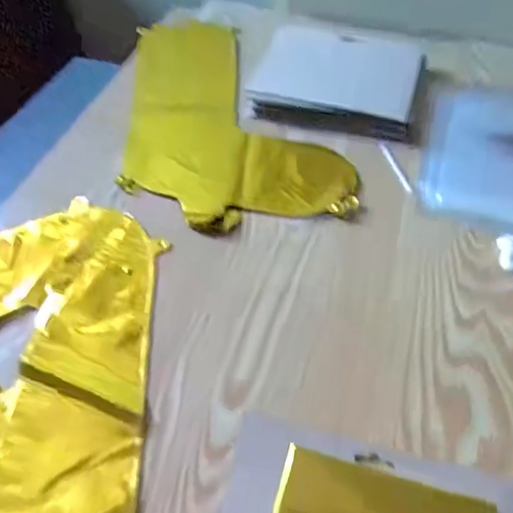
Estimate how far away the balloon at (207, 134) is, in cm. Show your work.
Edges: (116, 181), (360, 181)
Actual span ~ 30.1 cm
Span in the image = 360 - 116 = 244 px
Focal length ~ 480 px
Depth = focal length * actual span / span in the image = 480 * 30.1 / 244 = 59.2 cm
